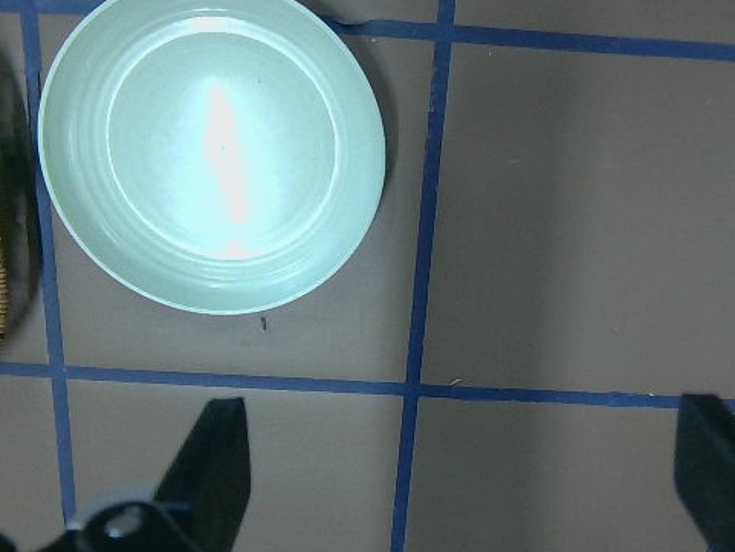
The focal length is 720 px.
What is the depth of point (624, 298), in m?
0.473
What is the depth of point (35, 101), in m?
0.422
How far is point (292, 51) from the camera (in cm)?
40.6
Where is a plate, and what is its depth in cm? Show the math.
Location: (211, 132)
Opposite edges: (38, 144), (382, 144)
Size in the image = 382 − 38 = 344 px
Real size ≈ 19.4 cm
Distance = focal length × real size / size in the image = 720 × 19.4 / 344 = 40.6 cm
